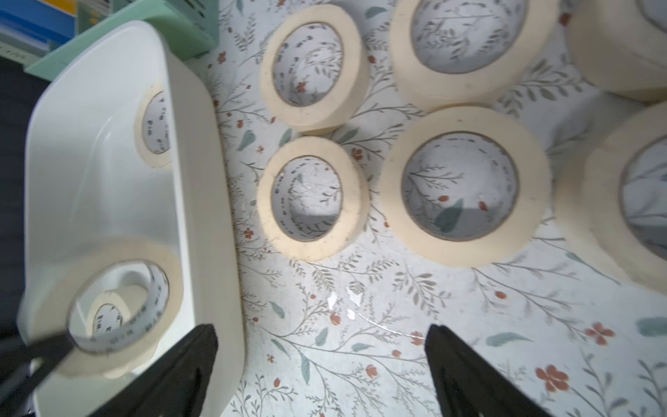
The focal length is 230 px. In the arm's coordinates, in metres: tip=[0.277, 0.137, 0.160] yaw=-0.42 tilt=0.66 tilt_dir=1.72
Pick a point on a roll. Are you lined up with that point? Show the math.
Roll: pixel (476, 71)
Spot straight below the gripper: (383, 270)
Gap right in the picture ≈ 0.079 m
Gap up in the picture ≈ 0.155 m
Picture right, in the arm's axes = (cos(yaw), sin(yaw)) = (cos(-0.42), sin(-0.42)) = (0.913, -0.408)
Picture up, in the arm's axes = (-sin(yaw), cos(yaw)) = (0.408, 0.913)
Move = gap right * picture right + gap up * picture up = 0.079 * (0.913, -0.408) + 0.155 * (0.408, 0.913) = (0.135, 0.109) m
Goal = tip + move = (0.277, 0.137) + (0.135, 0.109) = (0.412, 0.246) m
Distance to move = sqrt(0.135^2 + 0.109^2) = 0.174 m
Lined up (within 0.02 m)? 0.174 >= 0.02, so no
